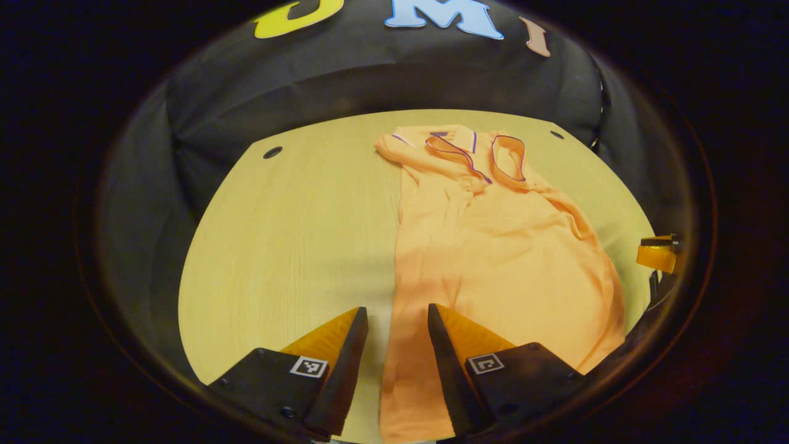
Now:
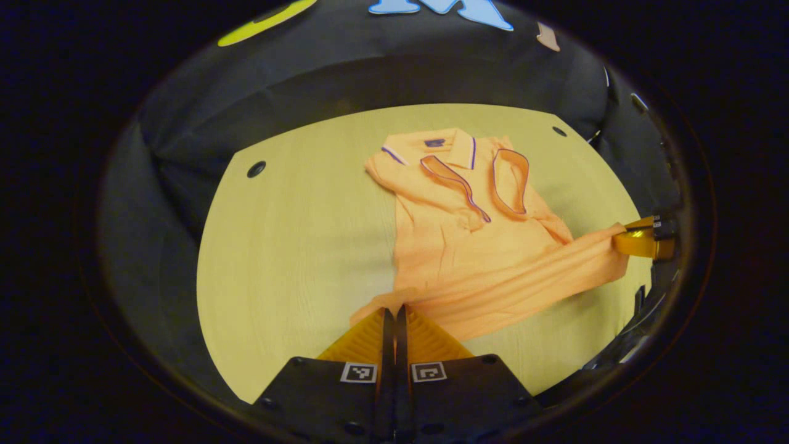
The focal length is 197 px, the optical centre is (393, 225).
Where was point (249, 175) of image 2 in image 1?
[265, 157]
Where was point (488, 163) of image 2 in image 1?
[488, 149]
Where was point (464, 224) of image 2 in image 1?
[467, 187]
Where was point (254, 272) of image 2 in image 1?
[253, 231]
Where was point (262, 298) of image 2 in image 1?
[254, 254]
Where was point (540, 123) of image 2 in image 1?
[538, 127]
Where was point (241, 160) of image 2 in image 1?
[258, 147]
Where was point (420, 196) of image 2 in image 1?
[424, 165]
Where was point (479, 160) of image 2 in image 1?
[480, 147]
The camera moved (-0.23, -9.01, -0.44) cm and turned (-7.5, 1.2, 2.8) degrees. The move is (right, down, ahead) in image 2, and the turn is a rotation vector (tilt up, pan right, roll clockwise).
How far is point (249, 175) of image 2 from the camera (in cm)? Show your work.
Same point in image 1: (265, 157)
Lens distortion: too large to triangulate
Depth by eye: about 35.8 cm
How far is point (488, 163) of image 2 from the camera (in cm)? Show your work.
Same point in image 1: (488, 149)
Lens distortion: too large to triangulate
Depth by eye: about 31.1 cm
